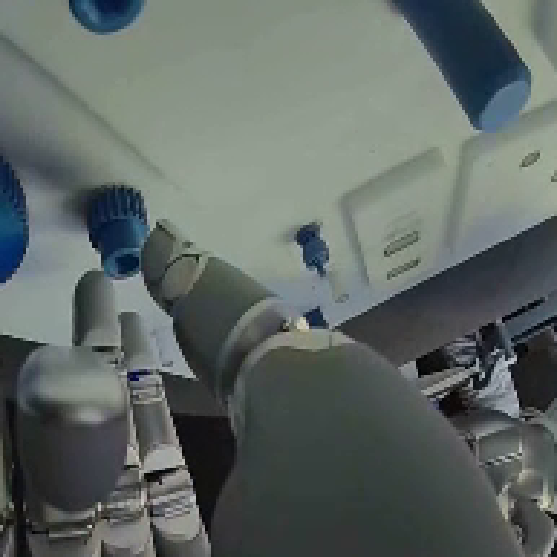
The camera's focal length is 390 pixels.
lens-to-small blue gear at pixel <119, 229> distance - 12.0 cm.
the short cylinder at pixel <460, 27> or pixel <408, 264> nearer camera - The short cylinder at pixel <460, 27>.
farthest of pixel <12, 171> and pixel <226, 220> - Pixel <226, 220>.
